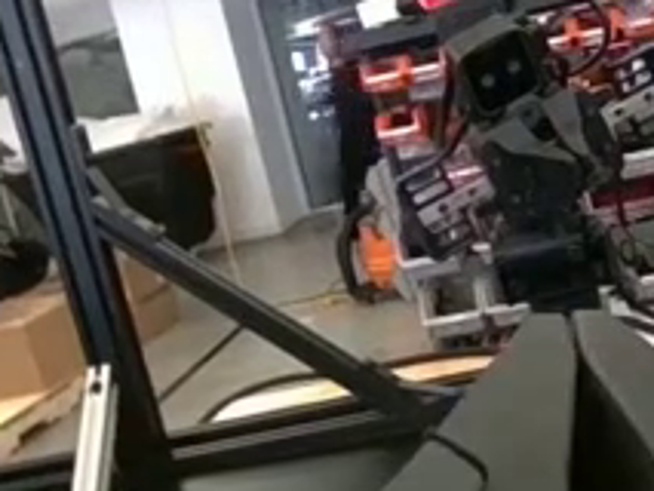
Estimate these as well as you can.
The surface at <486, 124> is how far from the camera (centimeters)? about 61.1cm
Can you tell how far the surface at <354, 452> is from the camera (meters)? about 0.767m
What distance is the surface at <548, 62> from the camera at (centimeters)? about 62.0cm
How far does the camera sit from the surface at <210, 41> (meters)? about 5.402m
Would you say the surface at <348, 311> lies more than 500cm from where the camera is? no
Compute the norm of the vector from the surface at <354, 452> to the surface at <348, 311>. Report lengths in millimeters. about 2825mm
